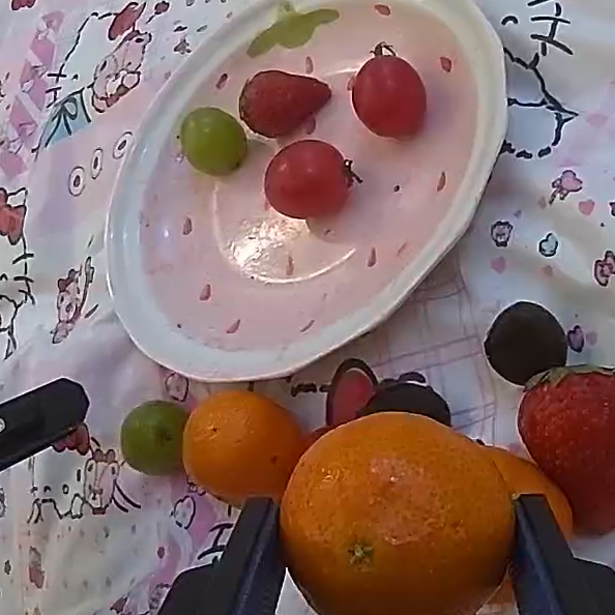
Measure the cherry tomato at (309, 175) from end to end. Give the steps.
True span ≈ 3.2 cm
Opposite edges: (291, 216), (325, 142)
Span in pixels = sqrt((325 - 291)^2 + (216 - 142)^2) = 81 px
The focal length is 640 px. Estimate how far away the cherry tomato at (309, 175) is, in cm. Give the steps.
Depth = focal length * true span / span in pixels = 640 * 3.2 / 81 = 25.3 cm
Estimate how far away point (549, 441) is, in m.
0.16
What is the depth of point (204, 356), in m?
0.24
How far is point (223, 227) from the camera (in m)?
0.28
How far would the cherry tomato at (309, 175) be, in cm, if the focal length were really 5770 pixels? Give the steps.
Depth = focal length * true span / span in pixels = 5770 * 3.2 / 81 = 228.0 cm
